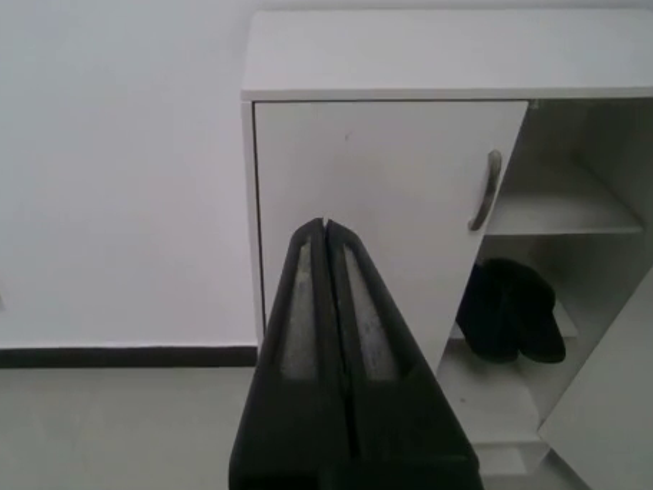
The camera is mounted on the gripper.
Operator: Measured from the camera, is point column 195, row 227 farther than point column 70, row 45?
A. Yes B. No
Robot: A
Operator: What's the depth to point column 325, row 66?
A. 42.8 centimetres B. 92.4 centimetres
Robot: A
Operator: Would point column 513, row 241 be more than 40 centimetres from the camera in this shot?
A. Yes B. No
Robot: A
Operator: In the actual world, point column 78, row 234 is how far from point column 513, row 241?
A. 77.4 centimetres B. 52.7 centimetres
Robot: A
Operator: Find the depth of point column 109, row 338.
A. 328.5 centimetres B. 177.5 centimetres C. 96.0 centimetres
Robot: C
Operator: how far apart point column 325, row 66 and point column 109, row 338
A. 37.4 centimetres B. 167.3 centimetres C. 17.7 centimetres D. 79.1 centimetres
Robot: D
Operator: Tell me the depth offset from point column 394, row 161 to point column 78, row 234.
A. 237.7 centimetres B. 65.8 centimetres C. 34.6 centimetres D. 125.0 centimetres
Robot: C
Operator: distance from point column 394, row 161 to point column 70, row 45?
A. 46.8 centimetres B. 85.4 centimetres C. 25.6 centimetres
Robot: A
